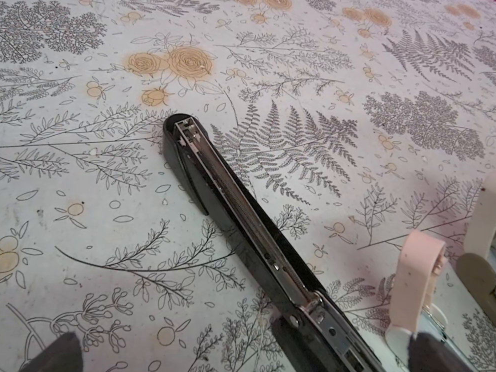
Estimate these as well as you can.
From the fingertips, how far forward (along the gripper axis) is the stapler at x=487, y=265? 4.3 in
Identify whether the stapler at x=487, y=265 is left or right of the gripper in the image. right
